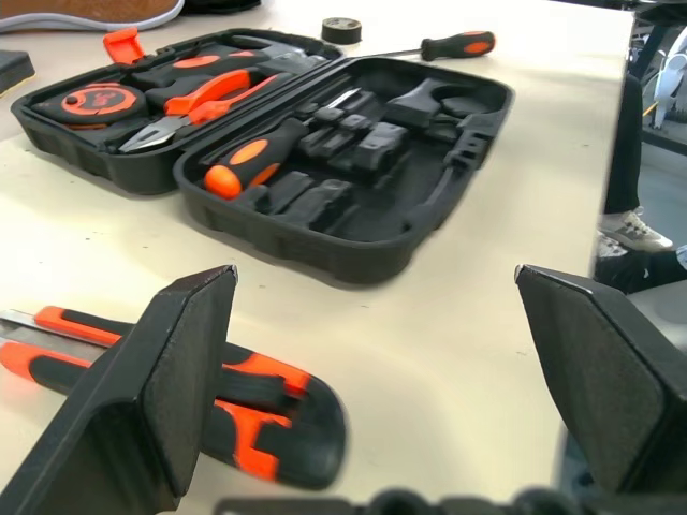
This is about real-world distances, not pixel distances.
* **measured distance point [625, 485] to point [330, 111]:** 266 millimetres
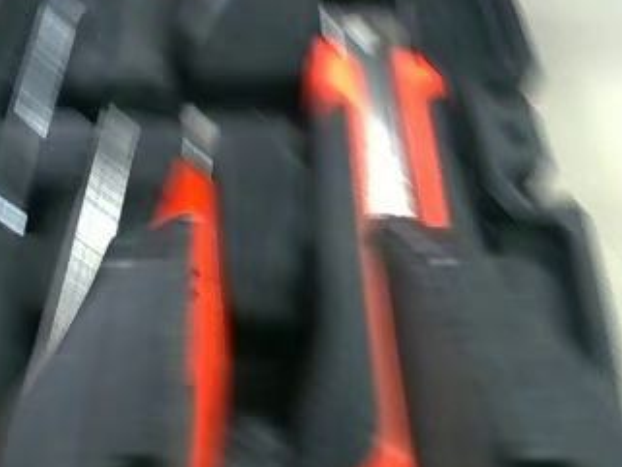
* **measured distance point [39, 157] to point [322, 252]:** 69 millimetres
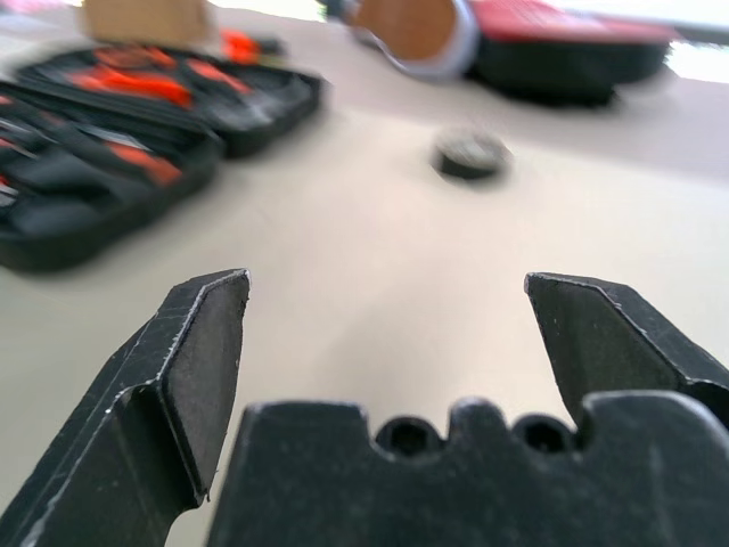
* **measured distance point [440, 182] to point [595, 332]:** 234 millimetres
